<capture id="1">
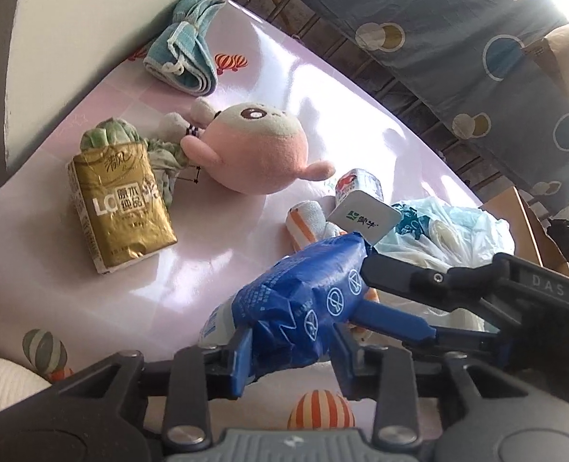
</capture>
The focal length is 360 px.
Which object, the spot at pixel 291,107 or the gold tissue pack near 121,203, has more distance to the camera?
The more distant is the spot at pixel 291,107.

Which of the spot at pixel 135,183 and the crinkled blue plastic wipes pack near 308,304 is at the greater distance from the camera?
That would be the spot at pixel 135,183.

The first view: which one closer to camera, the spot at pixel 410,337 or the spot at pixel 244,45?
It's the spot at pixel 410,337.

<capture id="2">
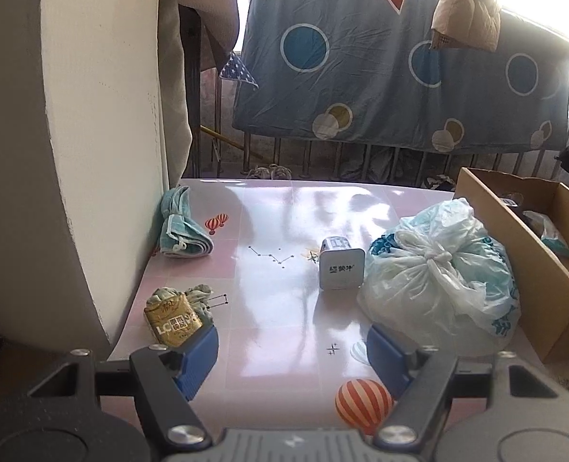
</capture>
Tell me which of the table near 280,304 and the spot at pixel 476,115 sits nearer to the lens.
The table near 280,304.

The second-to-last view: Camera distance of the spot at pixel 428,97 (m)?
1.378 m.

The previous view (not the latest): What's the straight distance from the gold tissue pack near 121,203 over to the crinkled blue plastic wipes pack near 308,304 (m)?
My estimate is 0.130 m.

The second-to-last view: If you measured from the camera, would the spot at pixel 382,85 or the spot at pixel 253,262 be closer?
The spot at pixel 253,262 is closer to the camera.

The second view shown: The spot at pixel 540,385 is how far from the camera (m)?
Close to 0.065 m.

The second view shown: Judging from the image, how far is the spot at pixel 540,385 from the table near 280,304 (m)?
I'd say 0.396 m.

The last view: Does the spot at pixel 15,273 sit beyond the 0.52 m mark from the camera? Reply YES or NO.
NO

